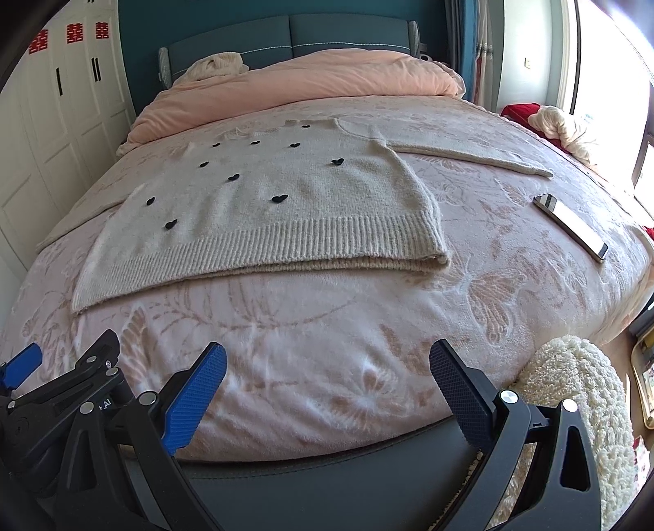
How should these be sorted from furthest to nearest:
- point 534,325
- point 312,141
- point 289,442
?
point 312,141
point 534,325
point 289,442

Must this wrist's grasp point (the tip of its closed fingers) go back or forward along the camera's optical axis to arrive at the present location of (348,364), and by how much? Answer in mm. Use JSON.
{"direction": "forward", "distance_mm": 40}

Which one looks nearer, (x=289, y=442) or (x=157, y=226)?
(x=289, y=442)

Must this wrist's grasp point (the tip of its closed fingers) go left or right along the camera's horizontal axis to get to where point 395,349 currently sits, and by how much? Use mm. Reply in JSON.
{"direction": "right", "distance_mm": 48}

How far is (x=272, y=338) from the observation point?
182 millimetres

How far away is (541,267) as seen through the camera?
211 millimetres

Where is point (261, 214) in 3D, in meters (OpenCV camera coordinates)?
(-0.076, -0.069, 0.276)

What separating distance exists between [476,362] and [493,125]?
983mm

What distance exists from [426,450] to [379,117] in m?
0.761

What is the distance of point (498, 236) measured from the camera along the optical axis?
248 mm

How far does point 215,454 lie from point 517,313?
276 mm

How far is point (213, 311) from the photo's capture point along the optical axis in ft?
0.651

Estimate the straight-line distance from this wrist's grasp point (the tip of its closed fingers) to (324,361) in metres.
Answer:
0.048

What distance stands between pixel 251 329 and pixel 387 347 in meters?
0.103

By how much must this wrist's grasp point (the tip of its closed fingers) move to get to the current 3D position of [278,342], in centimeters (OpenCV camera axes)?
(-3.8, 1.3, 5.1)

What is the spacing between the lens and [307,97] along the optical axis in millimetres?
867

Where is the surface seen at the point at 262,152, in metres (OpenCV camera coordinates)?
(-0.124, -0.232, 0.426)

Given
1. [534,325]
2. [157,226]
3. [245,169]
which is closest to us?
[534,325]

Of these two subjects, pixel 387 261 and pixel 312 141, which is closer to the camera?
pixel 387 261

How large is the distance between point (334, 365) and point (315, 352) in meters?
0.017

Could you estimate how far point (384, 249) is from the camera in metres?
0.221

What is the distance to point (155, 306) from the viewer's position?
0.203 meters

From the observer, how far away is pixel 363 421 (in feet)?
0.491

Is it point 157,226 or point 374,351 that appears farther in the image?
point 157,226

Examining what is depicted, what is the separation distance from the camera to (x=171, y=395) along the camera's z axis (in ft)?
0.212

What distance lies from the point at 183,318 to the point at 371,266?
17.2 cm

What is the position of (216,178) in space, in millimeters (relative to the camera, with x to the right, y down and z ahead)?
(-183, -159, 367)
